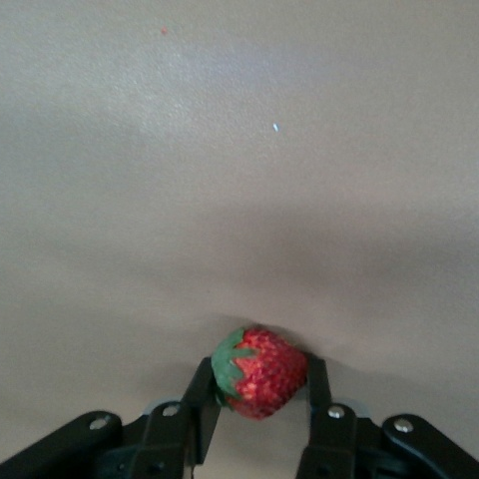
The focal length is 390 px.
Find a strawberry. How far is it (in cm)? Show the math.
Location: (258, 368)
Endpoints: (217, 346), (290, 398)
Size in pixels = √((290 - 217)² + (398 - 346)²) = 90 px
True size ≈ 3.3 cm
Distance from the camera = focal length × true size / size in pixels = 390 × 3.3 / 90 = 14.3 cm
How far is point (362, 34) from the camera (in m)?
0.136
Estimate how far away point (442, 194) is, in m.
0.145
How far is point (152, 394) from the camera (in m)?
0.163
